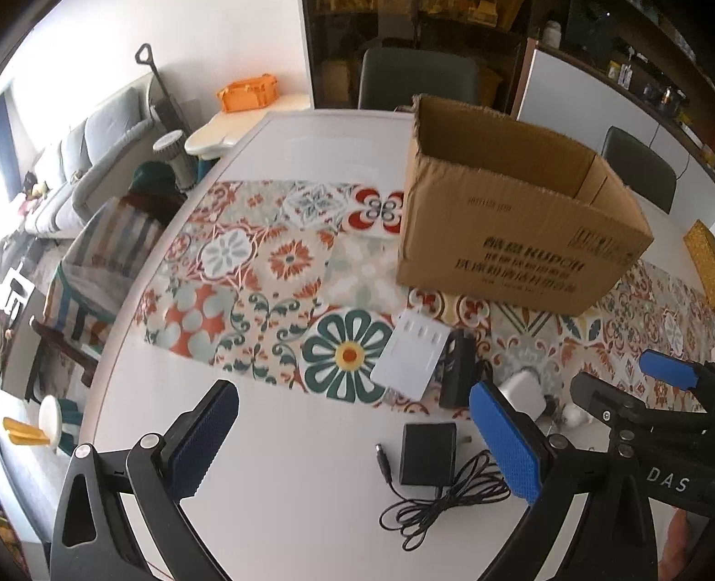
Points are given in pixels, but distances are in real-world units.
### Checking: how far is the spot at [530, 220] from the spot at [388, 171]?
roughly 27.7 centimetres

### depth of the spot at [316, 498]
roughly 18.7 centimetres

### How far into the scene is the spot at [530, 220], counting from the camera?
roughly 17.5 centimetres

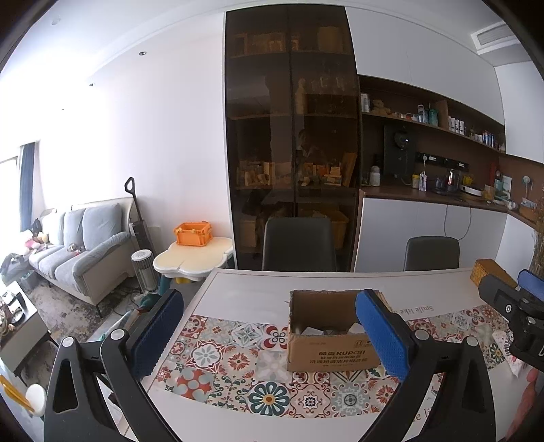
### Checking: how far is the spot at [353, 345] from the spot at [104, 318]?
roughly 202.6 centimetres

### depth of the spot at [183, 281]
roughly 146.2 centimetres

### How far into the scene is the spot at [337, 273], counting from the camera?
roughly 81.6 centimetres

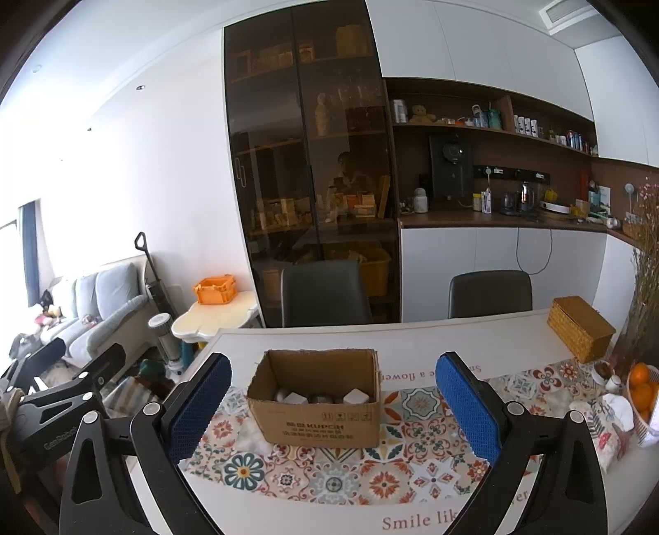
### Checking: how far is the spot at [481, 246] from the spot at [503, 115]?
roughly 88.9 centimetres

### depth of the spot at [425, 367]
roughly 62.1 centimetres

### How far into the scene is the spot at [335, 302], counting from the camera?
roughly 114.3 centimetres

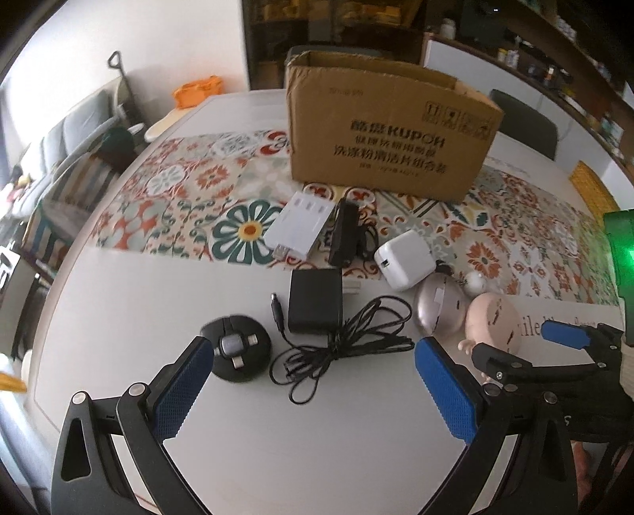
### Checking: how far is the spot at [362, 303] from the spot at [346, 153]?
roughly 16.2 centimetres

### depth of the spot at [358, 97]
roughly 18.7 centimetres

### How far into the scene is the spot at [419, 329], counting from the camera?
roughly 18.6 centimetres

